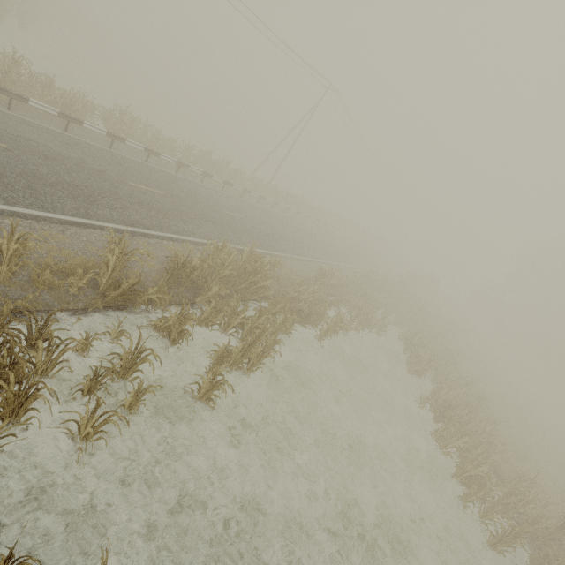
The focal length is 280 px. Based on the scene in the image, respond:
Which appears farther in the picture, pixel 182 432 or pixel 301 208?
pixel 301 208

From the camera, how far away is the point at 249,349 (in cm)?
846

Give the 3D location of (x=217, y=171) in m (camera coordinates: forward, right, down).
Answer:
(23.58, -5.42, -9.25)

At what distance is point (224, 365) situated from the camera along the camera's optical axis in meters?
7.92

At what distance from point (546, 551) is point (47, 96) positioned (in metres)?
27.5

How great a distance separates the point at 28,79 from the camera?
1444cm

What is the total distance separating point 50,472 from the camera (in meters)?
5.11

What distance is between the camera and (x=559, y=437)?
25406 mm

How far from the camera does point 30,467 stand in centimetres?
501

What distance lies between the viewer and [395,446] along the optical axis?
11.8 m

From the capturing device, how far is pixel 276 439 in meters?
8.55

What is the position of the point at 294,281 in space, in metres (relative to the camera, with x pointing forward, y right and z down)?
(16.03, 0.68, -0.08)

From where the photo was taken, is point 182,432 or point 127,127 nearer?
point 182,432

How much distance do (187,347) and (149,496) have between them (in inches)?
163

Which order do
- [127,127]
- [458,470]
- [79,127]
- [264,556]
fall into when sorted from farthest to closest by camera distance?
[127,127] → [79,127] → [458,470] → [264,556]

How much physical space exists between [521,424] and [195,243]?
87.1 feet

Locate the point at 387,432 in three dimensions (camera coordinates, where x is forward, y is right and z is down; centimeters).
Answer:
(1219, 451, 646)

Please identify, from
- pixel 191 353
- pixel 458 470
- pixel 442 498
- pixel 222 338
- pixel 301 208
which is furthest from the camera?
pixel 301 208

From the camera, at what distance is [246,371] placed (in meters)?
9.22

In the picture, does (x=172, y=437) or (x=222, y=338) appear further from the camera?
(x=222, y=338)
